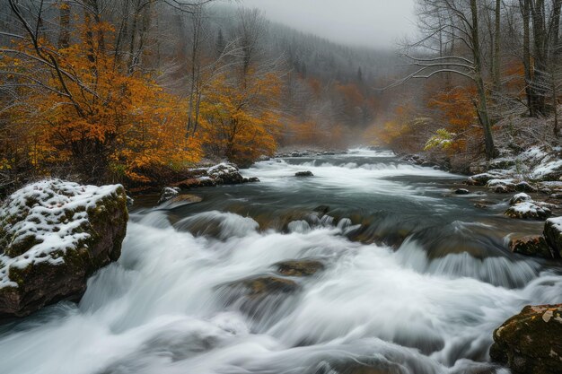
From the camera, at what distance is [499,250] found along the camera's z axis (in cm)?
475

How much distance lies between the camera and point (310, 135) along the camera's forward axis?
41.5 meters

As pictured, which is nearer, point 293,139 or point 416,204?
point 416,204

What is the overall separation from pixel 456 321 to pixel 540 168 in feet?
29.1

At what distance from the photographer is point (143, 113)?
7.95 meters

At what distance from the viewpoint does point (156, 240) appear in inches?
248

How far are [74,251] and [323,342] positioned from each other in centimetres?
330

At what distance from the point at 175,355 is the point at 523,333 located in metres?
3.31

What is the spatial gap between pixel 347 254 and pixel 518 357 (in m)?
2.87

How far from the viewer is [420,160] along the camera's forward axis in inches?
805

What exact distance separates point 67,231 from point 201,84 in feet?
40.6

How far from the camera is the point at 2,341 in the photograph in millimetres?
3525

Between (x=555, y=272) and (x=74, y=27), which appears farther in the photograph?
(x=74, y=27)

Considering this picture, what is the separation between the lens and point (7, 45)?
926 centimetres

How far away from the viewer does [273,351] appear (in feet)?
11.2

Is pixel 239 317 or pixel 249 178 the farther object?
pixel 249 178

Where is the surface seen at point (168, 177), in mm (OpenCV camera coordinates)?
(-3874, -340, 10641)

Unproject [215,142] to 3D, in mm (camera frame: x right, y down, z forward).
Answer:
(-3496, -2411, 16625)

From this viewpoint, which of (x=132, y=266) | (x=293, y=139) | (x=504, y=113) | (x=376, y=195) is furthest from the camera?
(x=293, y=139)

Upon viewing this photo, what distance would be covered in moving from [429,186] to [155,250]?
9.72 metres

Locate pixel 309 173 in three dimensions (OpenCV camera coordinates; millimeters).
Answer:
(1443, -687, 15797)

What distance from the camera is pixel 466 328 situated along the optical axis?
11.4 feet

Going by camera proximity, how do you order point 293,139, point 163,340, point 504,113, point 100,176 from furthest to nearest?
point 293,139 > point 504,113 > point 100,176 > point 163,340
